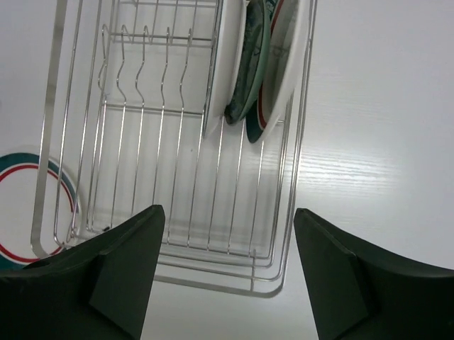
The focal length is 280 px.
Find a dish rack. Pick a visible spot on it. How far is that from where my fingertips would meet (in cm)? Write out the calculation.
Where the fingertips would meet: at (226, 214), depth: about 14.9 cm
Dish rack: at (123, 130), depth: about 43.5 cm
Forward = object depth - fingertip depth = 43.5 - 14.9 = 28.6 cm
Right of the fingertips: about -16.7 cm
Down from the fingertips: about -8.9 cm
Total distance = sqrt(forward^2 + right^2 + down^2) = sqrt(28.6^2 + (-16.7)^2 + (-8.9)^2) = 34.3 cm
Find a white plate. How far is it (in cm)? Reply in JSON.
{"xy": [230, 38], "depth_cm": 24.1}
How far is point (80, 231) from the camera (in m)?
0.438
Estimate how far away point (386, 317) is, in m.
0.063
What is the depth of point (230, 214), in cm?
41.6
